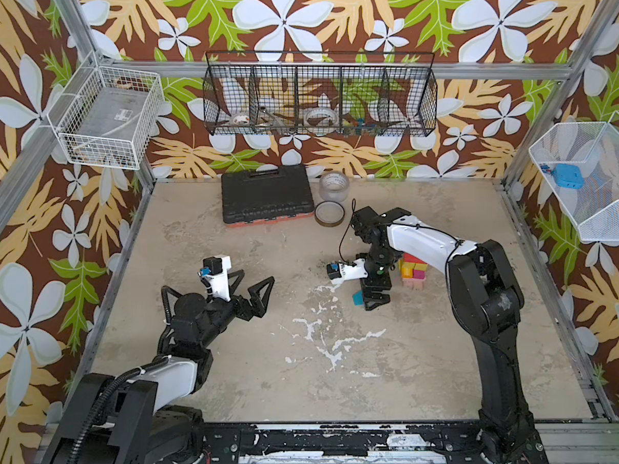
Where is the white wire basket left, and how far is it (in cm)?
(108, 117), 87.6 cm
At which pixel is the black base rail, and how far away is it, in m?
(464, 445), 0.756 m
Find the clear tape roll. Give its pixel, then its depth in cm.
(334, 186), 121.3 cm
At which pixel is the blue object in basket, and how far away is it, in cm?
(566, 175), 87.1 cm
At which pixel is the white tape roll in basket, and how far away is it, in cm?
(315, 116), 99.8 cm
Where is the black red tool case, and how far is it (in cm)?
(269, 195), 114.6 cm
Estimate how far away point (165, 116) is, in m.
1.07
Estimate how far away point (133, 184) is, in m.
1.19
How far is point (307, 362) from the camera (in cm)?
86.9
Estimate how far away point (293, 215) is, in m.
1.10
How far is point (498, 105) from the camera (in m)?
1.05
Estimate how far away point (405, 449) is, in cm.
76.6
